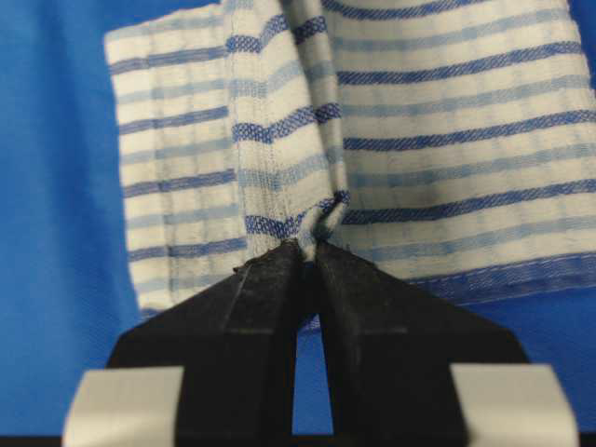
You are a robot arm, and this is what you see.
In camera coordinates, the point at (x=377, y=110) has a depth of 237 mm.
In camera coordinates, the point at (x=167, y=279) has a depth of 237 mm.
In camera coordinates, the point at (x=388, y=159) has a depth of 233 mm.
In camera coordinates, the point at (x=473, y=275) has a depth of 223 mm.
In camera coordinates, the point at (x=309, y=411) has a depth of 233 mm.
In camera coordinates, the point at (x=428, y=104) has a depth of 236 mm.
